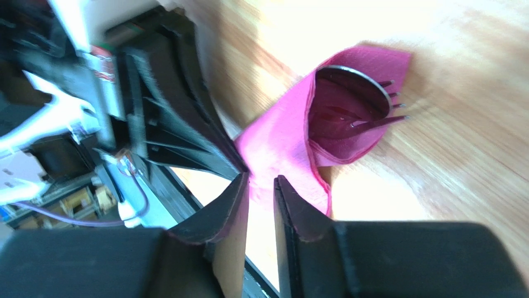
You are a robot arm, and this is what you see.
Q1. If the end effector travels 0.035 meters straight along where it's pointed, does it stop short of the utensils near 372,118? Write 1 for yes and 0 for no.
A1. 0

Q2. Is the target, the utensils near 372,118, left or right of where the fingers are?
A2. Right, I think.

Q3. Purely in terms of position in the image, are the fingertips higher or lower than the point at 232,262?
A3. In the image, the fingertips appear higher than the point at 232,262.

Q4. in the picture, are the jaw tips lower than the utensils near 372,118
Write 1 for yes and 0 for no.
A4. 1.

